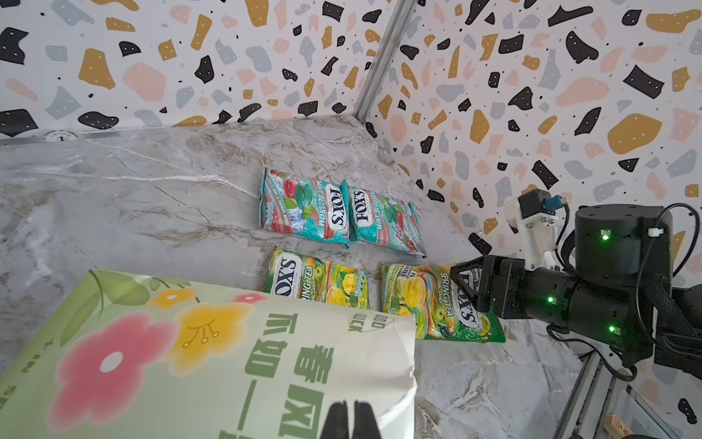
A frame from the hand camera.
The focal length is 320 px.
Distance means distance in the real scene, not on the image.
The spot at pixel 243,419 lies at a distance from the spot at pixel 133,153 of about 44 centimeters.
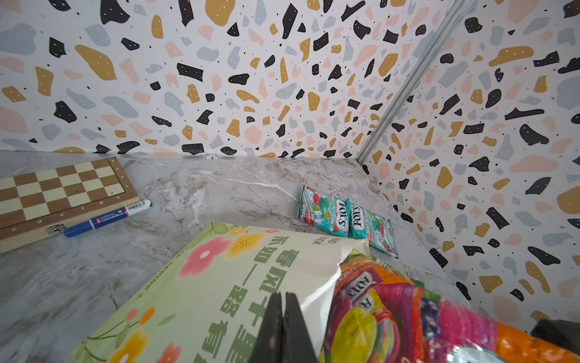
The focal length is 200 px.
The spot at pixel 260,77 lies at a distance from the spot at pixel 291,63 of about 9 centimeters.
